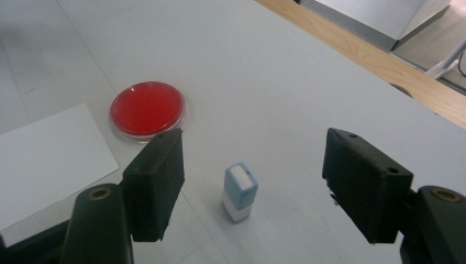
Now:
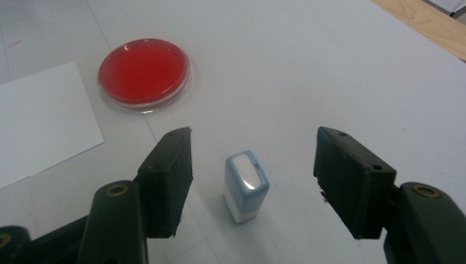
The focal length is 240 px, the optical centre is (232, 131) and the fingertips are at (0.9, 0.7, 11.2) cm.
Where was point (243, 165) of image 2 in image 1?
[239, 173]
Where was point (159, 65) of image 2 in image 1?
[161, 103]
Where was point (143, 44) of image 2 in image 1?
[146, 86]
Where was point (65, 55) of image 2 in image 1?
[76, 98]
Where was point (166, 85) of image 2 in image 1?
[167, 118]
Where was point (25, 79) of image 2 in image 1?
[43, 121]
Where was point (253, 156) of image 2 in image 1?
[244, 166]
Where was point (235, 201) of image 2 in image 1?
[233, 202]
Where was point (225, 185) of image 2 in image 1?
[224, 191]
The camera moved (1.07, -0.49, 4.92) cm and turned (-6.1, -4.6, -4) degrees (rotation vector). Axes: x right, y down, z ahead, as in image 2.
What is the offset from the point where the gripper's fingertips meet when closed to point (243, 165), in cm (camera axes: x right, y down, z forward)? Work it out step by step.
Match in image 1: (239, 173)
Lens distortion: small
Without the rotation = (239, 173) rotated by (6.1, 4.6, 4) degrees = (256, 148)
Shift in y = 148 - 165 = -17 px
Pixels from centre = 148 - 131 = 17 px
Depth = (focal length * move down - pixels from centre * move ahead) / shift = (240 * (-0.49) - 17 * 4.92) / (-17) = (-117.6 - 83.64) / (-17) = -201.24 / (-17) = 11.8 cm
Right of the camera = (x - centre x) * depth / focal length = (243 - 232) * 11.8 / 240 = 0.5 cm
Down from the camera = (y - centre y) * depth / focal length = (165 - 131) * 11.8 / 240 = 1.7 cm
From the fingertips = (right, down, depth) - fingertips = (0.5, 1.7, 11.8) - (0.9, 0.7, 11.2) = (-0.4, 1.0, 0.6) cm
Between the fingers? maybe
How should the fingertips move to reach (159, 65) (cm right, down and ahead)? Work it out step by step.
Match in image 1: (161, 103)
Lens distortion: small
Without the rotation = (161, 103) rotated by (6.1, 4.6, 4) degrees = (183, 73)
Shift in x = 183 - 159 = 24 px
Pixels from centre = 183 - 232 = -49 px
Depth = (focal length * move right - pixels from centre * move ahead) / shift = (240 * 1.07 - (-49) * 4.92) / 24 = (256.8 - (-241.08)) / 24 = 497.88 / 24 = 20.7 cm
Right of the camera = (x - centre x) * depth / focal length = (159 - 232) * 20.7 / 240 = -6.3 cm
Down from the camera = (y - centre y) * depth / focal length = (65 - 131) * 20.7 / 240 = -5.7 cm
From the fingertips = (right, down, depth) - fingertips = (-6.3, -5.7, 20.7) - (0.9, 0.7, 11.2) = (-7.2, -6.4, 9.5) cm
Between the fingers? no
